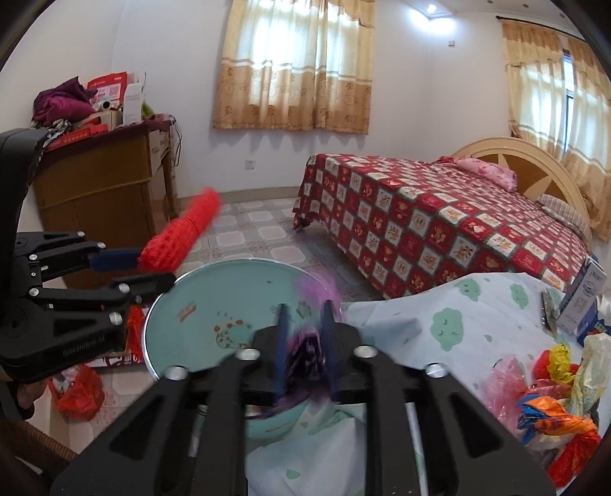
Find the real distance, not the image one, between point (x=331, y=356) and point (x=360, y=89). They're about 99.9 inches apart.
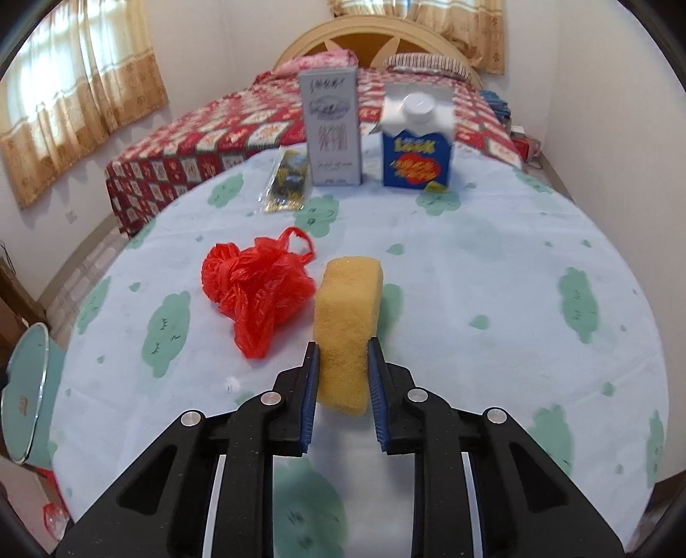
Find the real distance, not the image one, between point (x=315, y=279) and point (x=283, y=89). They're about 50.8 inches apart.
